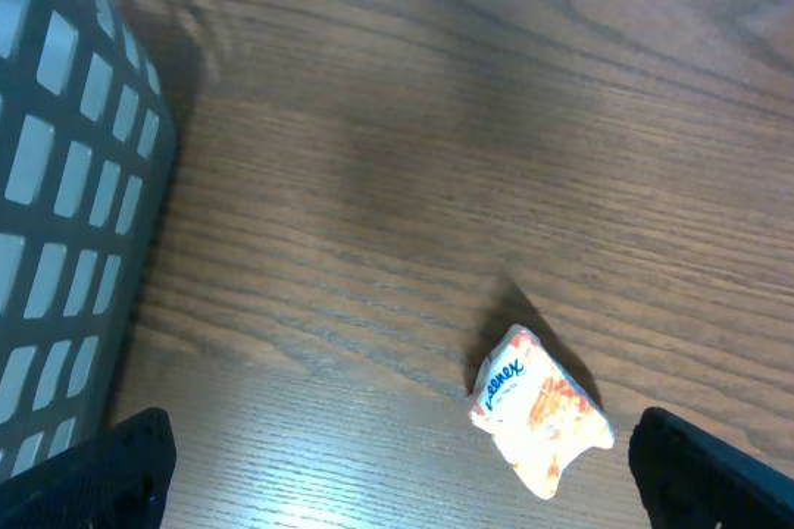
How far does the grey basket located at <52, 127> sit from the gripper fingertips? Approximately 144mm.
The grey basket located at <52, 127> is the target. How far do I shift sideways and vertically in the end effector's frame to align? 109mm left, 46mm up.
